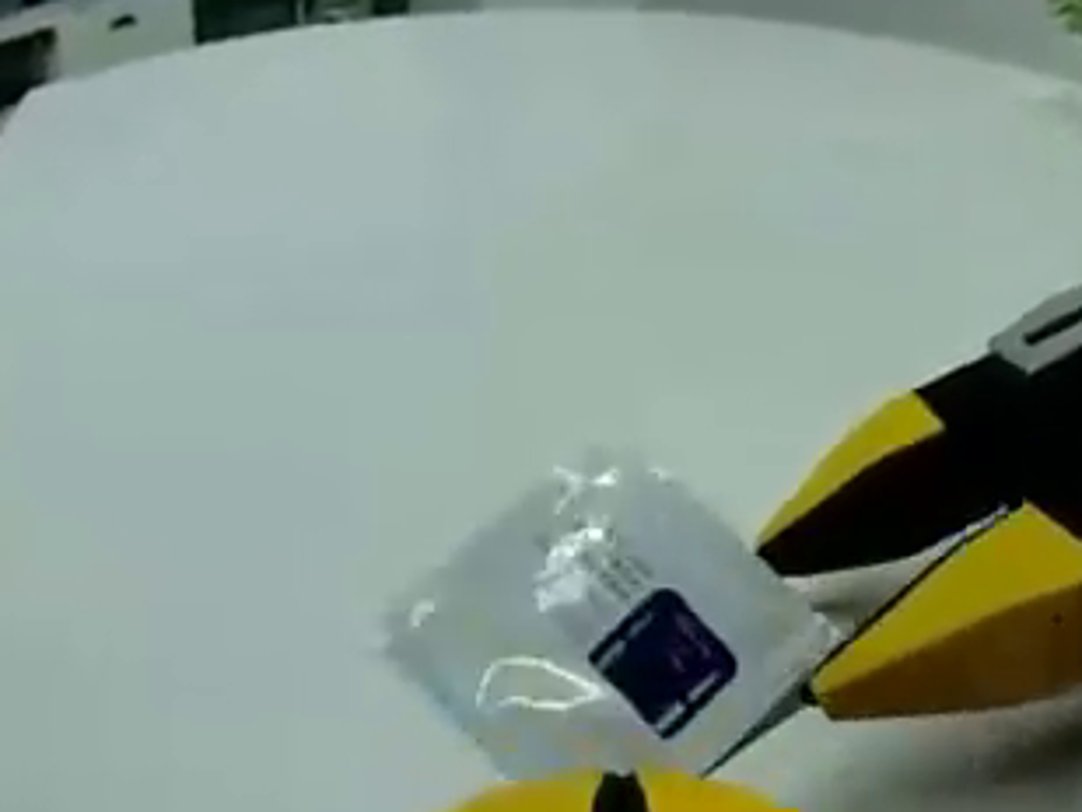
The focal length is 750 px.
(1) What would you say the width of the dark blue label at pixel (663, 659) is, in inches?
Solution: 0.9
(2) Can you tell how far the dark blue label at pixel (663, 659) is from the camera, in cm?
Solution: 13.7
